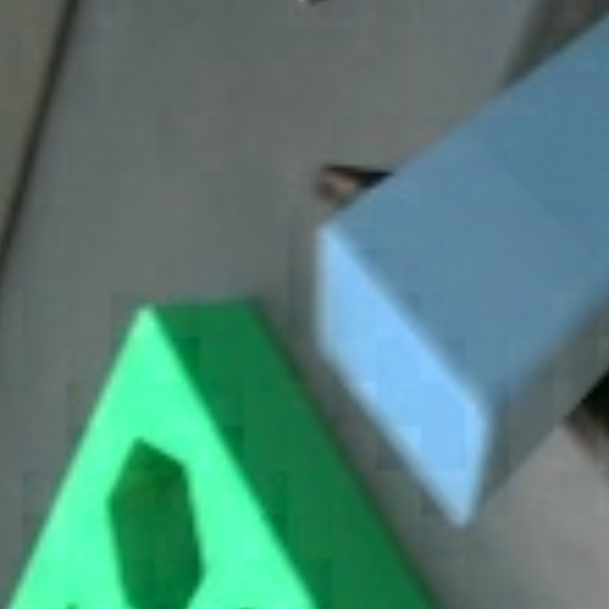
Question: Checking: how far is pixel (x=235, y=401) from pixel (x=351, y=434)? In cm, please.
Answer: Approximately 4.3 centimeters.

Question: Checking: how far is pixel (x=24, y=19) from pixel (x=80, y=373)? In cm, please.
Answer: Approximately 12.3 centimeters.

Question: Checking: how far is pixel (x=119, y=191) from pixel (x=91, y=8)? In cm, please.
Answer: Approximately 6.5 centimeters.

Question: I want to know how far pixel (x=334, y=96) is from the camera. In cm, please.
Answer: Maybe 32.0 centimeters.

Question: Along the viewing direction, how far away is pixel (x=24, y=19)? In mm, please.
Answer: It's 414 millimeters away.

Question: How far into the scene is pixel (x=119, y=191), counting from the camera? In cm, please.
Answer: Maybe 40.3 centimeters.

